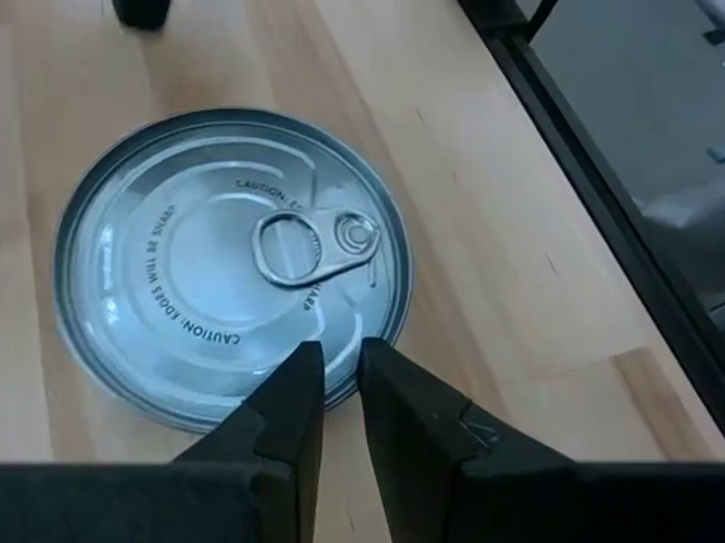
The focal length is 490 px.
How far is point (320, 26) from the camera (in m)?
0.192
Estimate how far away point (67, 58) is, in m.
0.172
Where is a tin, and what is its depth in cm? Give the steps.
Location: (227, 258)
Edge pixels: (55, 301), (406, 231)
Span in the image = sqrt((406 - 55)^2 + (301 - 231)^2) = 358 px
True span ≈ 8.5 cm
Depth = focal length * true span / span in the image = 490 * 8.5 / 358 = 11.6 cm
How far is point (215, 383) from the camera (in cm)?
10.6
